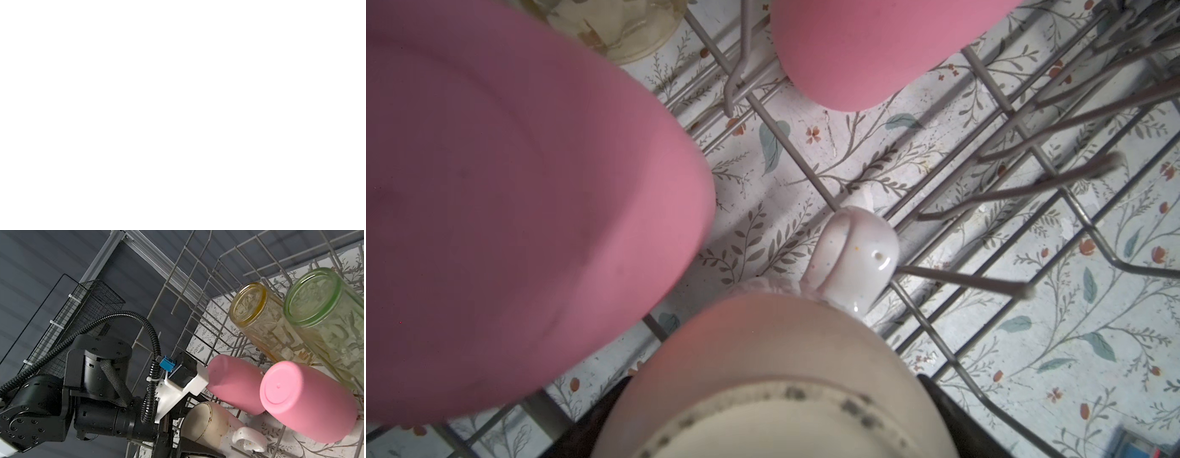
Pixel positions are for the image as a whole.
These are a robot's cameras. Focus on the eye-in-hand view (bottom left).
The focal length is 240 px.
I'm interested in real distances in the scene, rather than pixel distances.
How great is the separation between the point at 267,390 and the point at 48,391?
27.6 cm

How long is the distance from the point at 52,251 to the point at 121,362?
626mm

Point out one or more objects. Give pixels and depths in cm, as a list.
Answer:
- upturned pink tumbler [233,383]: 35.1 cm
- cream speckled handled mug [211,425]: 32.6 cm

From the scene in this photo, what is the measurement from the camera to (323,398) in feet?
0.76

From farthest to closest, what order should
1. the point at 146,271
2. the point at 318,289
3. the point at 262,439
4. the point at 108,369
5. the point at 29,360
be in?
the point at 146,271, the point at 29,360, the point at 262,439, the point at 108,369, the point at 318,289

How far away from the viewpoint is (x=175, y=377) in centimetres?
30.1

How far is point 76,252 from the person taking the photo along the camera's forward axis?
818 mm

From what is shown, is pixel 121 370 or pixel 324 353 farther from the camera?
pixel 121 370

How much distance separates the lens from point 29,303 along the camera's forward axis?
2.476 feet

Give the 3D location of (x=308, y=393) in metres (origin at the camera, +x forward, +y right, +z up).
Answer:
(0.225, 0.130, -0.047)

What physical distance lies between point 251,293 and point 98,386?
0.740ft

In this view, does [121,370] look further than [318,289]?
Yes

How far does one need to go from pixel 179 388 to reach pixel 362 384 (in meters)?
0.22

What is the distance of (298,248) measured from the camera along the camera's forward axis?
588 millimetres

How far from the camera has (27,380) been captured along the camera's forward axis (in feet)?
1.16

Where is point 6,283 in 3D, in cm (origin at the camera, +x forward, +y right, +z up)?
(73.5, -46.0, 14.4)

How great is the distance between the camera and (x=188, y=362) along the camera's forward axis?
12.07 inches

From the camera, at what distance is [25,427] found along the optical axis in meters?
0.30
